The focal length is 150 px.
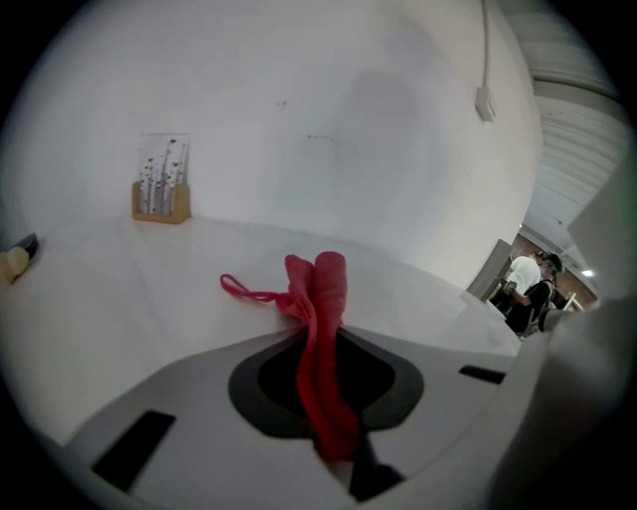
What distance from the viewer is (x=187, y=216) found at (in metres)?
0.20

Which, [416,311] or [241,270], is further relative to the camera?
[416,311]

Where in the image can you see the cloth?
(320,300)

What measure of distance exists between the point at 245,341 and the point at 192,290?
69mm

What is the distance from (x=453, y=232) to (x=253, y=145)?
0.64 metres

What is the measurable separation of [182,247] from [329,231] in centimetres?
25.3

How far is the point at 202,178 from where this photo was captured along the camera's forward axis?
190 millimetres

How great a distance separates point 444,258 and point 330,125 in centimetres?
60.6

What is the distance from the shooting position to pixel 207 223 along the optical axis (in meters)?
0.21

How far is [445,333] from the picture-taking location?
172 mm

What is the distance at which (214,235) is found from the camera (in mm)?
195

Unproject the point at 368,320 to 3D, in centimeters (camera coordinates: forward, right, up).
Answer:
(15.9, 5.6, -7.4)

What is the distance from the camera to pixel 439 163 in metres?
0.28

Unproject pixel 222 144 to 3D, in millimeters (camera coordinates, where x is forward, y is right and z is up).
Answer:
(174, -148, 168)

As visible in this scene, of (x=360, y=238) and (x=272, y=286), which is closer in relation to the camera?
(x=272, y=286)

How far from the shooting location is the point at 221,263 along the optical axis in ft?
0.52

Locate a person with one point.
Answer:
[527,284]

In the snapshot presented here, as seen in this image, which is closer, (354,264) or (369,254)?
(354,264)

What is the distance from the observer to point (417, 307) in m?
0.21
